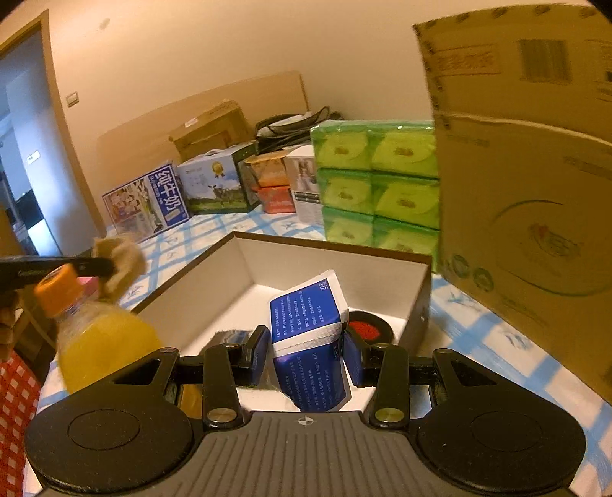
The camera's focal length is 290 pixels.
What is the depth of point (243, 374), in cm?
9.0
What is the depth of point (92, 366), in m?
0.127
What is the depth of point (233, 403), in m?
0.061
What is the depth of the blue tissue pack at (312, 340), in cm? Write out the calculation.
True span ≈ 3.1 cm
Edge pixels: (271, 342), (341, 340)
Apparent span = √((341 - 271)² + (342 - 340)²) = 70 px
Distance from the camera = focal length · true span / apparent span = 290 · 3.1 / 70 = 12.8 cm
